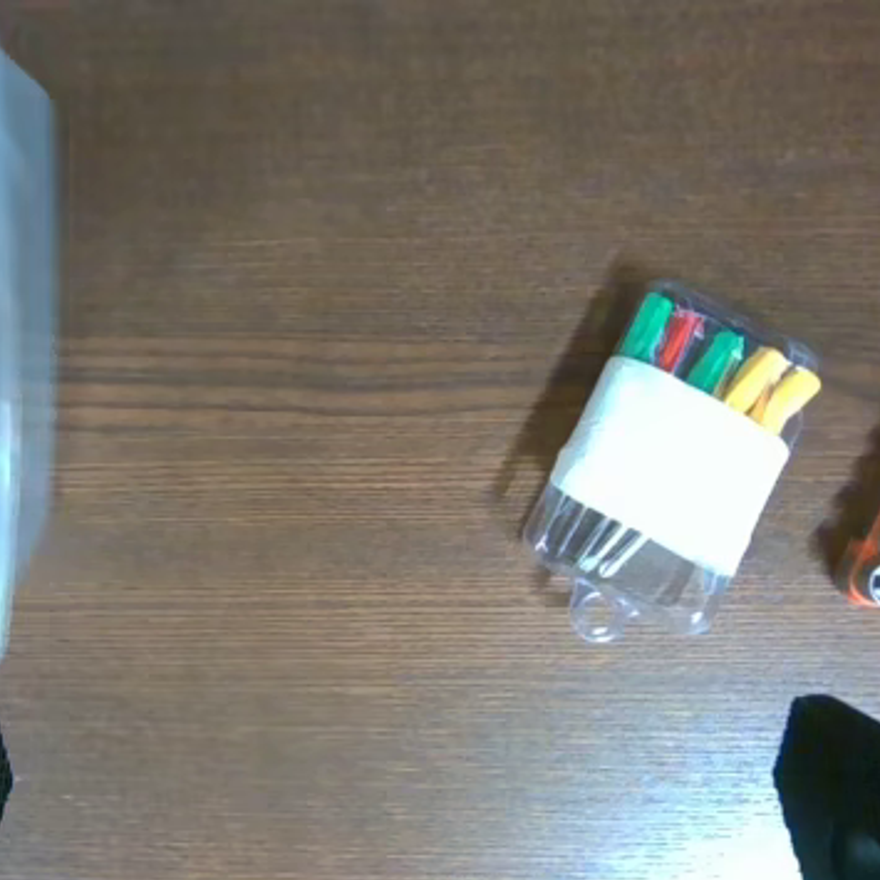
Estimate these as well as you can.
How wide does the hand have to open to take the container at pixel (687, 432)?
Answer: 2.7 in
The container at pixel (687, 432), length end to end?
Answer: 5.2 in
Say the depth of the container at pixel (687, 432).
Answer: 10.9 in
